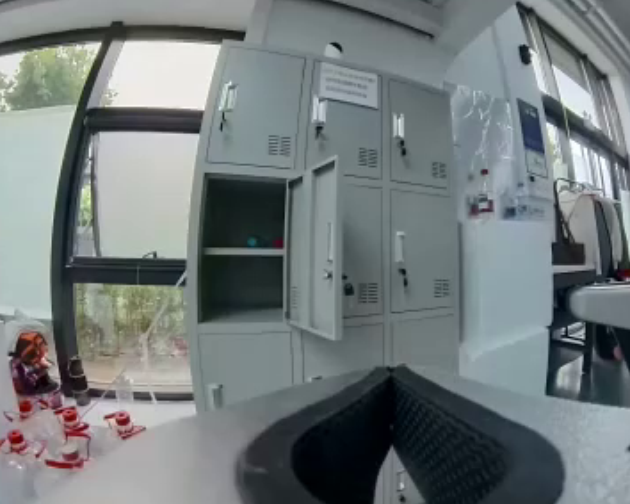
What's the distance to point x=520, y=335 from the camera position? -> 2.9 feet.
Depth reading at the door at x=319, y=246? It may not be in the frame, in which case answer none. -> 2.2 feet.
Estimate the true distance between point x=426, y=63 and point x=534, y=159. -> 3.8 feet.
